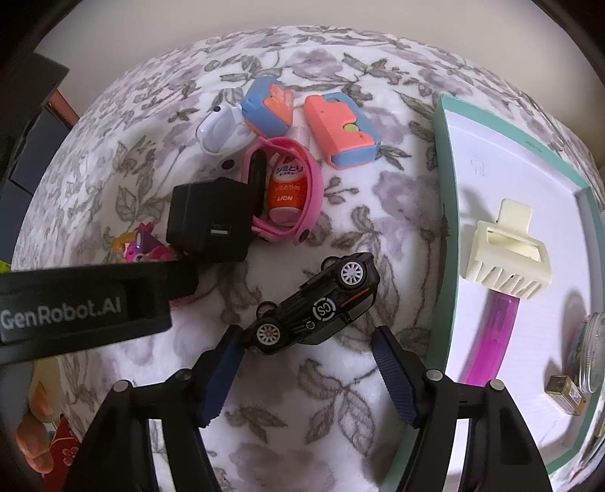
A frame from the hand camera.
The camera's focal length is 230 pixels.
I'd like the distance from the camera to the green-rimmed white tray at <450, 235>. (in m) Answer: 0.106 m
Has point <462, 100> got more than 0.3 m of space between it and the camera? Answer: no
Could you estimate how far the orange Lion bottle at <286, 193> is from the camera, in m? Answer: 0.124 m
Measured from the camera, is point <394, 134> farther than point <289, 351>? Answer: yes
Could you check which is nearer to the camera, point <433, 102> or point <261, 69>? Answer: point <433, 102>
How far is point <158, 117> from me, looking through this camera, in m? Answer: 0.195 m
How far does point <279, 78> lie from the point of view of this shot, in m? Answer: 0.187 m
